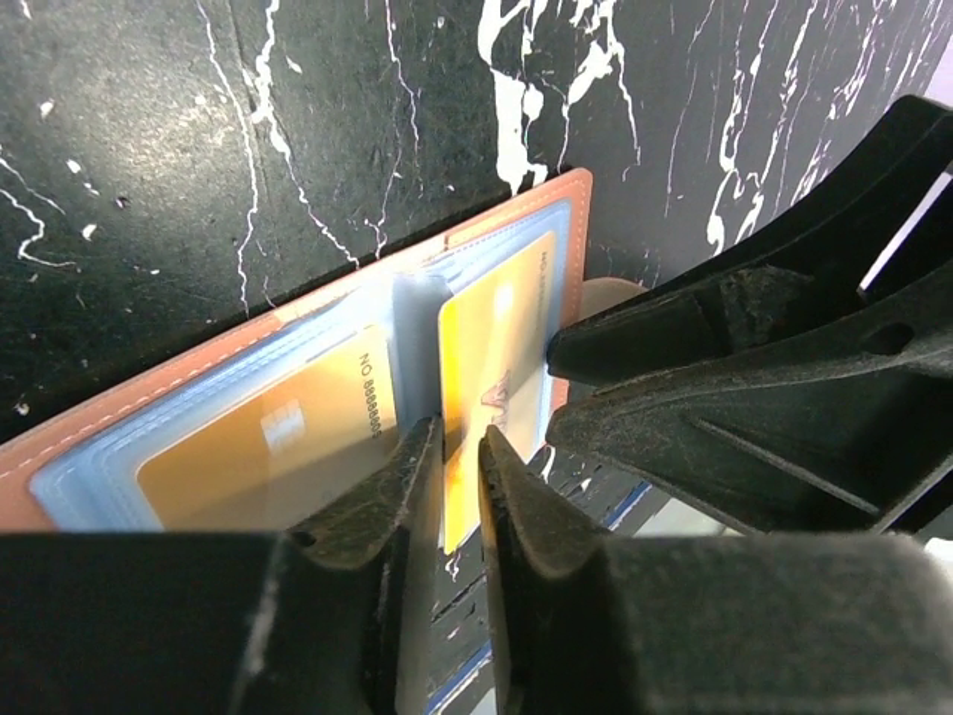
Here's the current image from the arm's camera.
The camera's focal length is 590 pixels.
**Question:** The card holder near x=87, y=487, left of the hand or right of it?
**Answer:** Left.

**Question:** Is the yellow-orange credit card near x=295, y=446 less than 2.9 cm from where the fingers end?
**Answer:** no

